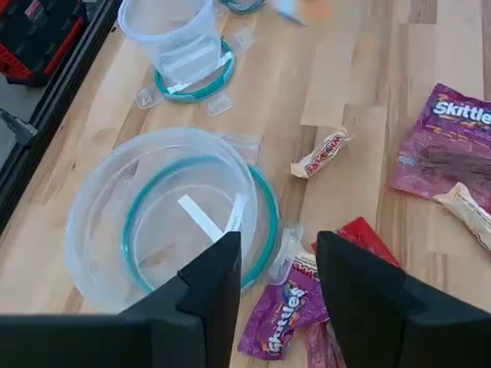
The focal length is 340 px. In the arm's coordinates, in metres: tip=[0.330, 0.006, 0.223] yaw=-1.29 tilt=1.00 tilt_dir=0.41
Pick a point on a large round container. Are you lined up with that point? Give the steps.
Large round container: at (134, 234)
Where the gripper would land, going straight down: (316, 363)
Gap right in the image ≈ -0.176 m
Gap up in the image ≈ 0.126 m
Image right, in the arm's axes = (cos(yaw), sin(yaw)) = (cos(-1.29), sin(-1.29)) = (0.277, -0.961)
Image up, in the arm's axes = (-sin(yaw), cos(yaw)) = (0.961, 0.277)
Move = gap right * image right + gap up * image up = -0.176 * (0.277, -0.961) + 0.126 * (0.961, 0.277) = (0.072, 0.204) m
Goal = tip + move = (0.330, 0.006) + (0.072, 0.204) = (0.402, 0.210) m
Length of the move = sqrt(0.072^2 + 0.204^2) = 0.216 m
Lined up (within 0.02 m)? 0.216 >= 0.02, so no
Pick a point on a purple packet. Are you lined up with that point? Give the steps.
Purple packet: at (468, 119)
Where the gripper would land, going straight down: (316, 363)
Gap right in the image ≈ 0.173 m
Gap up in the image ≈ 0.200 m
Image right, in the arm's axes = (cos(yaw), sin(yaw)) = (cos(-1.29), sin(-1.29)) = (0.277, -0.961)
Image up, in the arm's axes = (-sin(yaw), cos(yaw)) = (0.961, 0.277)
Move = gap right * image right + gap up * image up = 0.173 * (0.277, -0.961) + 0.200 * (0.961, 0.277) = (0.240, -0.111) m
Goal = tip + move = (0.330, 0.006) + (0.240, -0.111) = (0.570, -0.105) m
Length of the move = sqrt(0.240^2 + (-0.111)^2) = 0.264 m
Lined up (within 0.02 m)? 0.264 >= 0.02, so no
